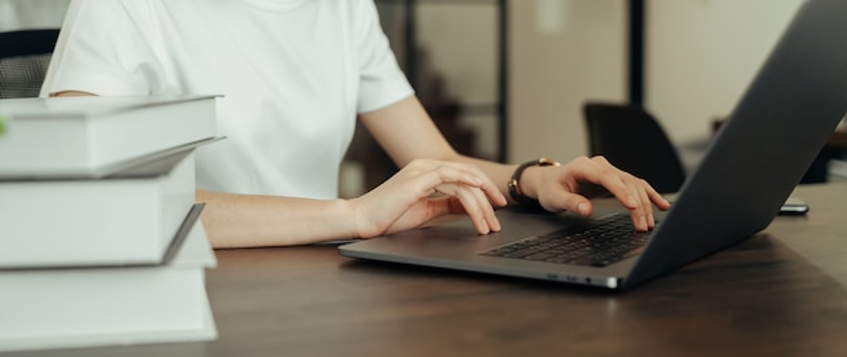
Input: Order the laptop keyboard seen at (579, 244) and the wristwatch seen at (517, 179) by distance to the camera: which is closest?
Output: the laptop keyboard
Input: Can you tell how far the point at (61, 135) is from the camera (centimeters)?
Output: around 128.2 cm
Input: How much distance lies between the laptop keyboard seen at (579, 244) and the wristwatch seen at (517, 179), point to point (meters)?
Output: around 0.383 m
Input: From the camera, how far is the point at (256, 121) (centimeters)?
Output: around 227.0 cm
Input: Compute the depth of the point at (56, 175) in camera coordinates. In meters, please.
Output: around 1.298 m
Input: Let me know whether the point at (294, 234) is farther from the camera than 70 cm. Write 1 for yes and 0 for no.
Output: 1
